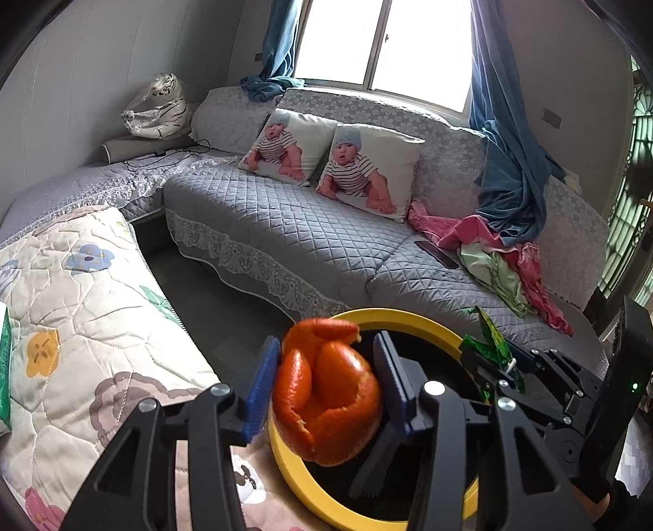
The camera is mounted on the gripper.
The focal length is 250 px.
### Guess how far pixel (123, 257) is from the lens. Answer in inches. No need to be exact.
I'd say 11 inches.

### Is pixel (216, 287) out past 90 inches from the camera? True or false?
False.

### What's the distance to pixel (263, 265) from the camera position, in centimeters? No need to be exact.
Roughly 71 centimeters.

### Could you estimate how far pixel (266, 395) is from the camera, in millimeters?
82 millimeters or so.

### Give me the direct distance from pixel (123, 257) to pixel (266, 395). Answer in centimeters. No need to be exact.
The distance is about 34 centimeters.

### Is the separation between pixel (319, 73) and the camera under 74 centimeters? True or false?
False.

